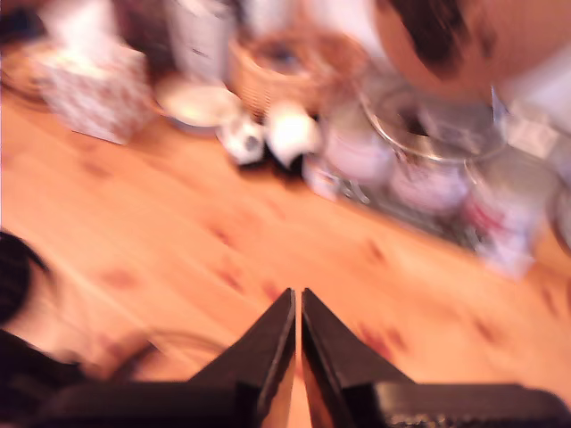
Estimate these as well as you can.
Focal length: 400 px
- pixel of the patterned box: (x=94, y=89)
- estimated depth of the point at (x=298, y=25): 0.74 m
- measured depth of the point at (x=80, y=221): 0.55 m
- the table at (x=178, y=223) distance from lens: 0.56 m
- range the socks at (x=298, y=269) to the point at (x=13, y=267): socks not visible
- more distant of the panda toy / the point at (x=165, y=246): the panda toy
